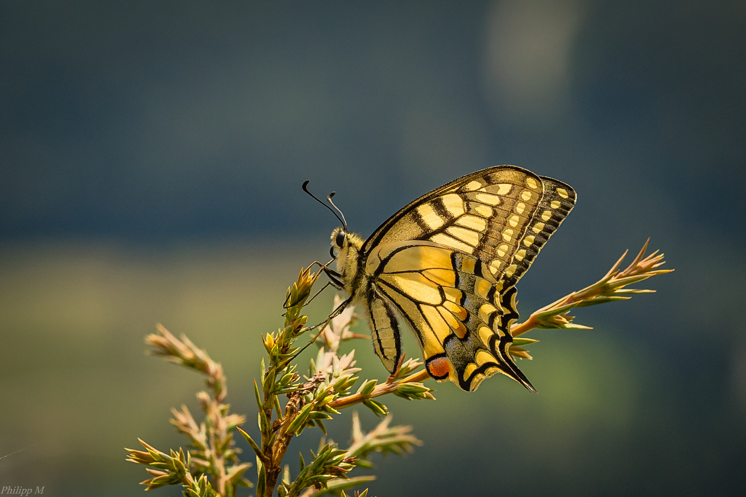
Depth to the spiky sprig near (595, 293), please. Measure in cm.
10.0
